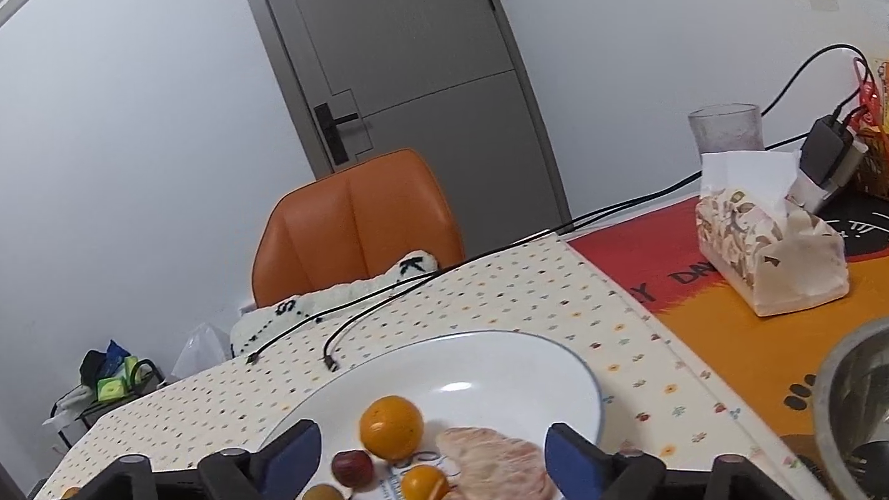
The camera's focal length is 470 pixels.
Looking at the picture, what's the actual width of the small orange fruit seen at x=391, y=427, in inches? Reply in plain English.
To grasp the small orange fruit seen at x=391, y=427, the gripper must open about 1.5in.
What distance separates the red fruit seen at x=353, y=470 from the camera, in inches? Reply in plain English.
The distance between the camera and the red fruit seen at x=353, y=470 comes out to 10.0in.
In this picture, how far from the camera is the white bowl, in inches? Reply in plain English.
The camera is separated from the white bowl by 10.9in.
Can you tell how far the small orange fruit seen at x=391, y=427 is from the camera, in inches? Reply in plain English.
Measured from the camera, the small orange fruit seen at x=391, y=427 is 10.3in away.
